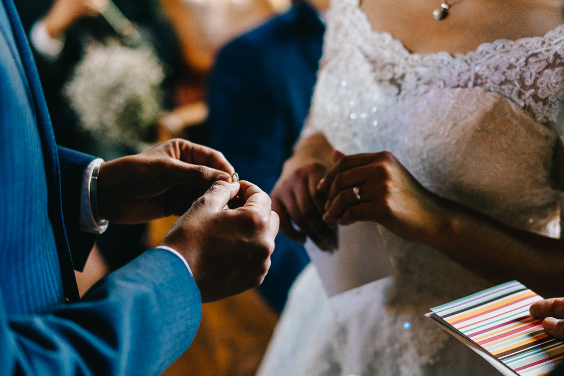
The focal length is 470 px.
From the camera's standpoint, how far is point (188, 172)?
598 millimetres

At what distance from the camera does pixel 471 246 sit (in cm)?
69

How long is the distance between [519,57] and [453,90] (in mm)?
100

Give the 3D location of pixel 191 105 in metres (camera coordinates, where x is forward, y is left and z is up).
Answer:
(1.65, 0.32, 0.29)

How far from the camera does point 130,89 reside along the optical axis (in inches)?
50.7

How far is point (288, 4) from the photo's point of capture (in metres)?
2.23

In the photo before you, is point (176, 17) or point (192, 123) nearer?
point (192, 123)

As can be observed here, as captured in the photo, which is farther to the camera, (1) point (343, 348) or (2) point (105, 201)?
(1) point (343, 348)

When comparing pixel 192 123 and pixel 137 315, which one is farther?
pixel 192 123

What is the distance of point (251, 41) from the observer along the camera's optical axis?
1.42 metres

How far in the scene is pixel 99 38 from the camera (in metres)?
1.34

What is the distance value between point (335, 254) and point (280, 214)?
0.12 m

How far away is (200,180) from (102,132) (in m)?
0.44

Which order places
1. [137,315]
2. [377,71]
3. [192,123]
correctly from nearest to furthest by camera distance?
[137,315]
[377,71]
[192,123]

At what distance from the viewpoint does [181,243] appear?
45cm

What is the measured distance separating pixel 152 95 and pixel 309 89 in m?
0.45

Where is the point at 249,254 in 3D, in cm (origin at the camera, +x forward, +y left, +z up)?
(47, 3, -7)

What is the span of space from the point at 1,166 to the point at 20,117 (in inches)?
2.0

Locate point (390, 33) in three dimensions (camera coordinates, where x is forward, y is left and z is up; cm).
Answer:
(81, -19, 27)

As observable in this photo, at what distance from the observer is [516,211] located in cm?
75

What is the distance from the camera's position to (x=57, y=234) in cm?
54

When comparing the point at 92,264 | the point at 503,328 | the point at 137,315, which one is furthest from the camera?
the point at 92,264

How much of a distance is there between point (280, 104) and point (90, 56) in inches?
21.4
